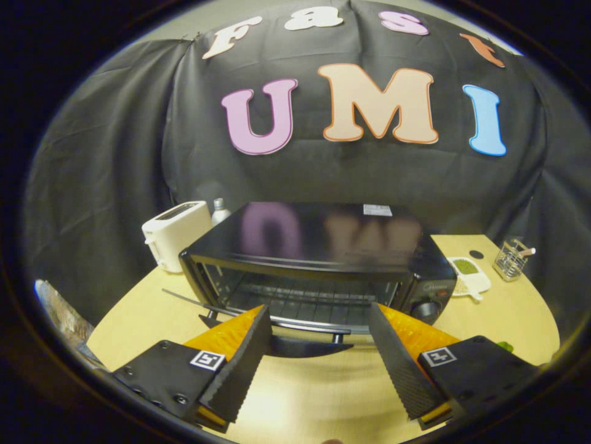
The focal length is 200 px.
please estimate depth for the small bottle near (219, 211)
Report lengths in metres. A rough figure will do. 0.53 metres.
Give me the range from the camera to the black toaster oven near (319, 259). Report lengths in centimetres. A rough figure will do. 21 centimetres.
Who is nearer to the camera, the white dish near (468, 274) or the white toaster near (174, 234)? The white dish.
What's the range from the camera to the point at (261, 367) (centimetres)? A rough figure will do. 24 centimetres.
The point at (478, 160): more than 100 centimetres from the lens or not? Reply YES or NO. NO.
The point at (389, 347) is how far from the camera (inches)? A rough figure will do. 3 inches.
